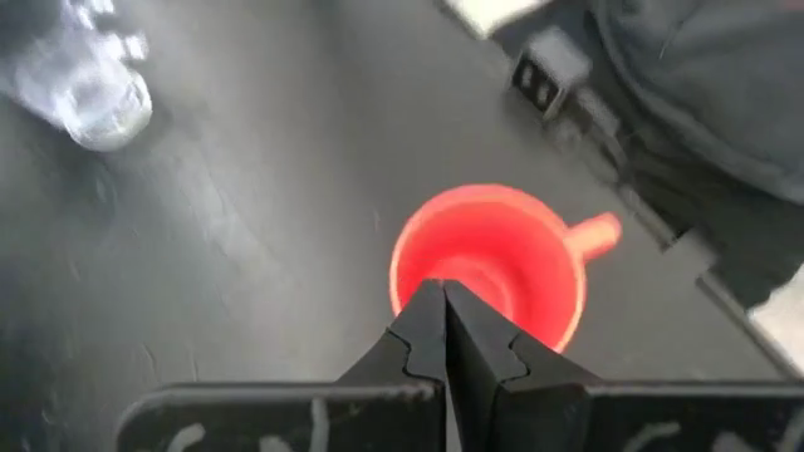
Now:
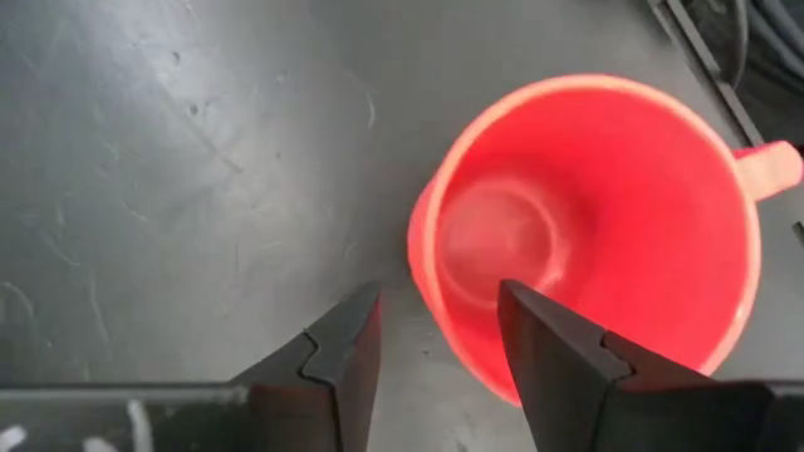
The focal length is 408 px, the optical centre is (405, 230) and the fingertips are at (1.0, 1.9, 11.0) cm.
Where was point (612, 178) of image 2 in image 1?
[520, 249]
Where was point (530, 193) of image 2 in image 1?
[478, 265]
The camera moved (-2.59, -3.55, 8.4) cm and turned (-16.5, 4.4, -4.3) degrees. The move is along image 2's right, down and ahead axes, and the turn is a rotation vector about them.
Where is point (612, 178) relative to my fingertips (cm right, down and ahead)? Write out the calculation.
Match in image 1: (520, 249)
Lens distortion: small
Corrected for the turn = (520, 249) rotated by (16.5, -4.4, 4.3) degrees = (492, 138)
Parallax in x = 492 − 612 = -120 px
Pixels from centre = 492 − 405 = 87 px
Depth = (focal length × move right − pixels from centre × move ahead) / parallax = (408 × (-2.59) − 87 × 8.4) / (-120) = (-1056.72 − 730.8) / (-120) = -1787.52 / (-120) = 14.9 cm
Right of the camera = (x − centre x) × depth / focal length = (612 − 405) × 14.9 / 408 = 7.6 cm
Down from the camera = (y − centre y) × depth / focal length = (178 − 230) × 14.9 / 408 = -1.9 cm
From the fingertips = (right, down, depth) − fingertips = (7.6, -1.9, 14.9) − (1.0, 1.9, 11.0) = (6.6, -3.8, 3.9) cm
If I closed now, would that point be between the fingertips? no
